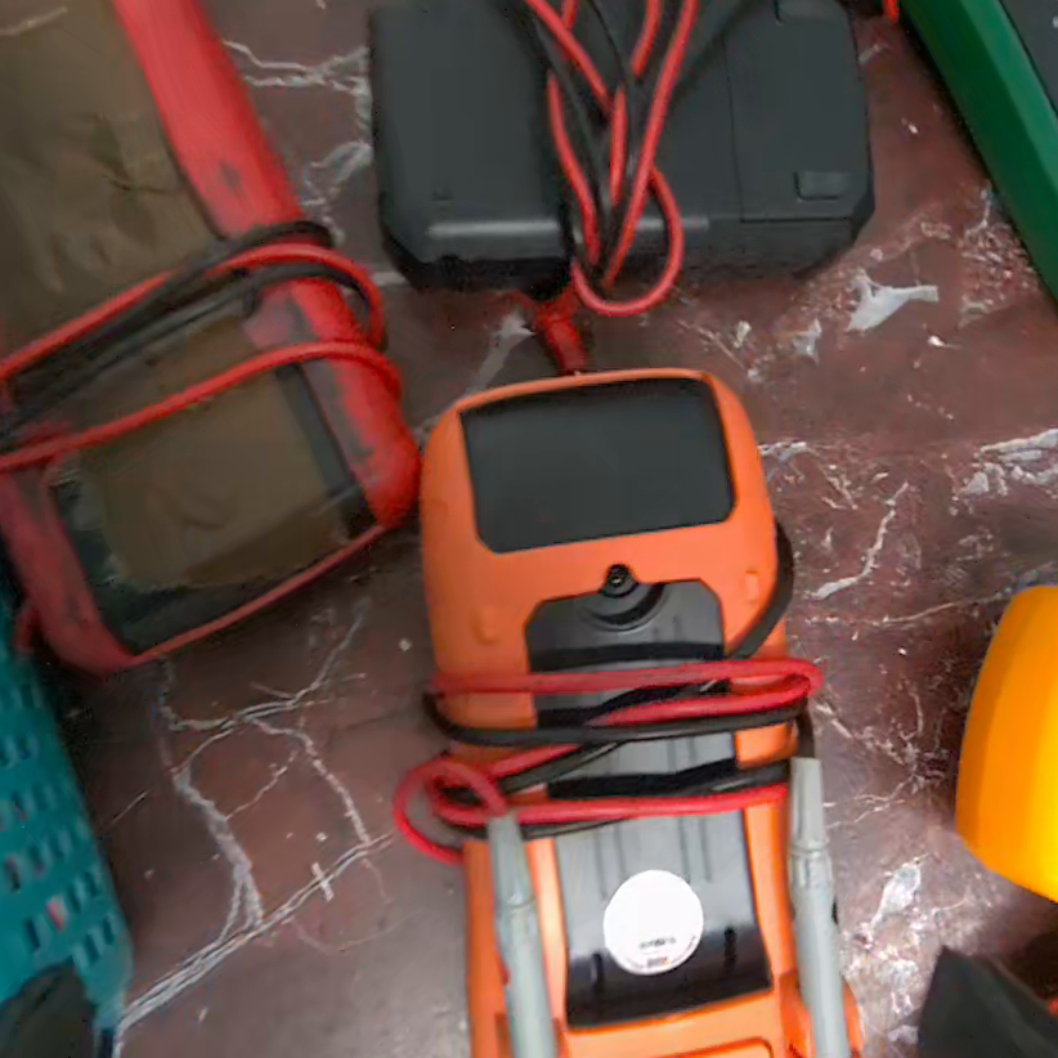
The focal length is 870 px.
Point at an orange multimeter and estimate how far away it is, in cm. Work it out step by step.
Position in the image: (664, 1018)
Edge pixels: (460, 855), (819, 815)
Size in the image = √((819 - 460)² + (855 - 815)²) = 361 px
True size ≈ 7.5 cm
Distance from the camera = focal length × true size / size in the image = 870 × 7.5 / 361 = 18.1 cm
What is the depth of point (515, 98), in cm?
19.3
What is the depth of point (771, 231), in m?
0.203
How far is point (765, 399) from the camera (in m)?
0.229
